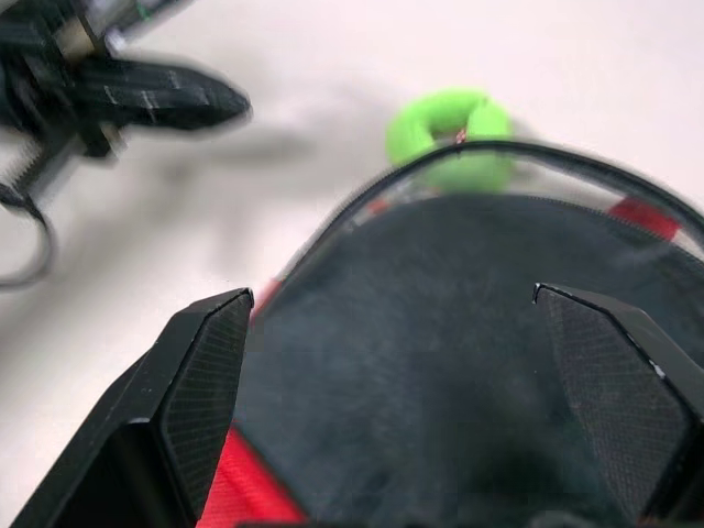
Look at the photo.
[request] please estimate depth for the surface at (595, 399)
[reply] 8.0 centimetres
[request] Could you check if the surface at (427, 298) is closer to the camera than 9.6 centimetres? Return a boolean.
[reply] false
[request] Guess how far the surface at (102, 252) is from the lens.
[reply] 28.2 centimetres
[request] Is the surface at (184, 403) nearer the camera than the surface at (369, 113), or is it the reverse?
[reply] the surface at (184, 403)
